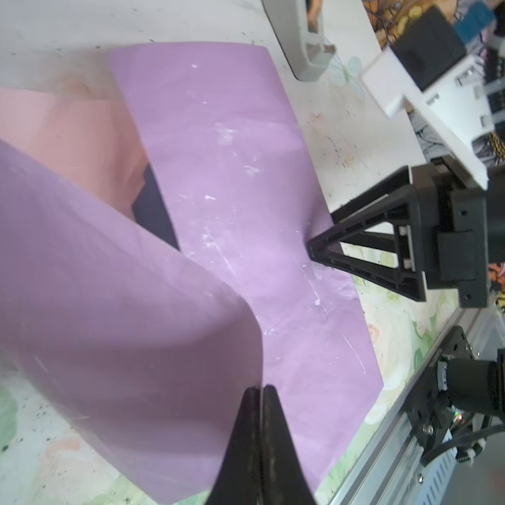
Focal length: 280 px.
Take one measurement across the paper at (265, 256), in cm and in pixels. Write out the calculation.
Real span: about 25.4 cm
Edges: (184, 42), (341, 454)
Span in the image = sqrt((341 - 184)^2 + (454 - 42)^2) = 441 px
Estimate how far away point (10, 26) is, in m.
0.203
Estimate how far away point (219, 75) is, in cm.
19.0
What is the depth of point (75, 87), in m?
0.218
